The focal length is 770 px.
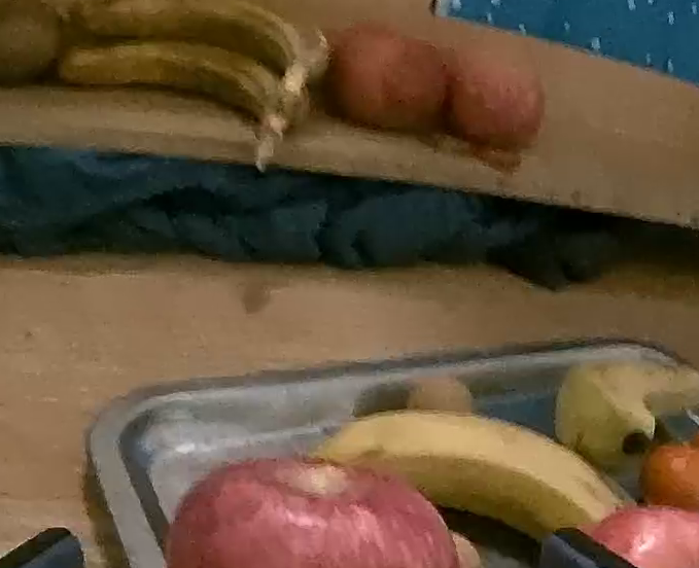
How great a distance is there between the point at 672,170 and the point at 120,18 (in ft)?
1.296

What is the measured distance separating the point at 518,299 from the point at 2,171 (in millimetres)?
288

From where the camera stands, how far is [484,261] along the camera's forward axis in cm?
47.7

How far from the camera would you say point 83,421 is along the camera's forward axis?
0.262 m

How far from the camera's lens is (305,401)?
0.279m

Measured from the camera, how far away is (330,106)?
451mm

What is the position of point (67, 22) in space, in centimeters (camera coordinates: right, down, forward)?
(-15.6, -15.1, 39.9)

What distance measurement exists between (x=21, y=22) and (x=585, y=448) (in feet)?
1.168

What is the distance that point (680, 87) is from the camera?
1.812 feet

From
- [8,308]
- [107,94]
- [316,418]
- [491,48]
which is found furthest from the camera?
[491,48]

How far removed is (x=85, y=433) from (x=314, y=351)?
0.117 m

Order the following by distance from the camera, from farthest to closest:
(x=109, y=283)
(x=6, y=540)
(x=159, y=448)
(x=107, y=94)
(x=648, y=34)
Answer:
1. (x=648, y=34)
2. (x=107, y=94)
3. (x=109, y=283)
4. (x=159, y=448)
5. (x=6, y=540)

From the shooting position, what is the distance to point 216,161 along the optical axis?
38.5 centimetres

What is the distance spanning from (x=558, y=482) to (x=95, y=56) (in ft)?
1.083

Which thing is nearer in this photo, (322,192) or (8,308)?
(8,308)

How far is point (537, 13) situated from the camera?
523mm

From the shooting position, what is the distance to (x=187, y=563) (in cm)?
15.7

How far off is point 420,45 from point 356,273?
139mm

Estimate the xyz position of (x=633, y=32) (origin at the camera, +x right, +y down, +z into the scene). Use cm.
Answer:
(21.8, -19.6, 54.5)

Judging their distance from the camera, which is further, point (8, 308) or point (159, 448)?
point (8, 308)

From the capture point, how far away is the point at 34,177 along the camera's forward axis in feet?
1.161

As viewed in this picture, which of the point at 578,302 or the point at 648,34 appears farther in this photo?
the point at 648,34

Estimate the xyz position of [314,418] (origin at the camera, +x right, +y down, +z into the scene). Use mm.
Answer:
(-12, 48, 274)
